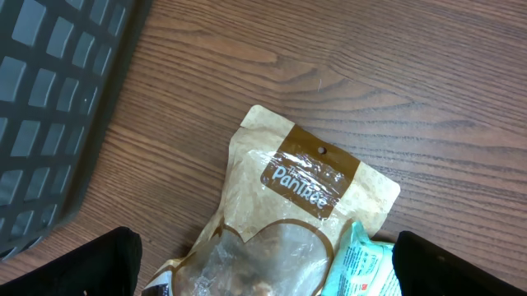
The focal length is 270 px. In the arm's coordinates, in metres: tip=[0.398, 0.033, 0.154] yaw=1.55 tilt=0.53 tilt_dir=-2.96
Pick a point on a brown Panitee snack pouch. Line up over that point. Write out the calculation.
Brown Panitee snack pouch: at (300, 188)
Where the gripper would land: (281, 196)
Offset right in the image ≈ 0.017 m
Offset up in the image ≈ 0.006 m
Image right, in the arm's axes = (cos(yaw), sin(yaw)) = (cos(1.55), sin(1.55)) = (0.021, 1.000)
Image up, in the arm's axes = (-sin(yaw), cos(yaw)) = (-1.000, 0.021)
Move = offset right × image right + offset up × image up = 0.017 × (0.021, 1.000) + 0.006 × (-1.000, 0.021) = (-0.006, 0.017) m
Target = tip + move = (0.398, 0.033) + (-0.006, 0.017) = (0.392, 0.050) m
Length of the move = √((-0.006)² + 0.017²) = 0.018 m
Lined up before the move (within 0.02 m)? 0.018 < 0.02, so yes
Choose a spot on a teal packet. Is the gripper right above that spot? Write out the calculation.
Teal packet: at (361, 276)
Where the gripper would land: (281, 196)
Offset right in the image ≈ 0.064 m
Offset up in the image ≈ -0.062 m
Image right, in the arm's axes = (cos(yaw), sin(yaw)) = (cos(1.55), sin(1.55)) = (0.021, 1.000)
Image up, in the arm's axes = (-sin(yaw), cos(yaw)) = (-1.000, 0.021)
Move = offset right × image right + offset up × image up = 0.064 × (0.021, 1.000) + (-0.062) × (-1.000, 0.021) = (0.063, 0.063) m
Target = tip + move = (0.398, 0.033) + (0.063, 0.063) = (0.461, 0.096) m
Length of the move = √(0.063² + 0.063²) = 0.089 m
Lined up (within 0.02 m)? 0.089 ≥ 0.02, so no
